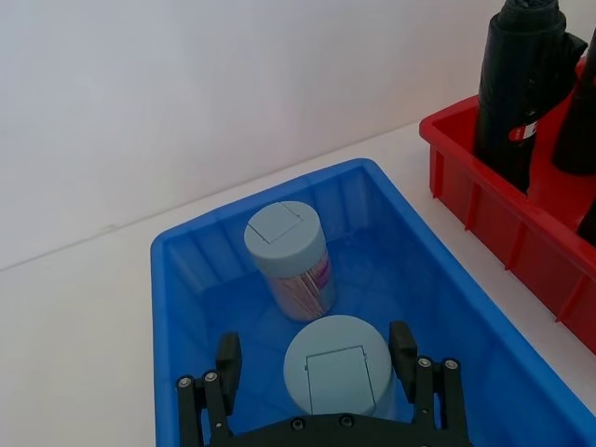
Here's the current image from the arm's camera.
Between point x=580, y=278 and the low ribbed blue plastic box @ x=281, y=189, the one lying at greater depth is the low ribbed blue plastic box @ x=281, y=189.
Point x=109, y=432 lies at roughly 9.8 inches from the camera.
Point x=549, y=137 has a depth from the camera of 13.3 inches.
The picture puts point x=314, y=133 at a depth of 15.1 inches.
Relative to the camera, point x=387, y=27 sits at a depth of 13.2 inches.
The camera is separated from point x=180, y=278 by 10.6 inches.
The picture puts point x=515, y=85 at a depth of 8.3 inches.
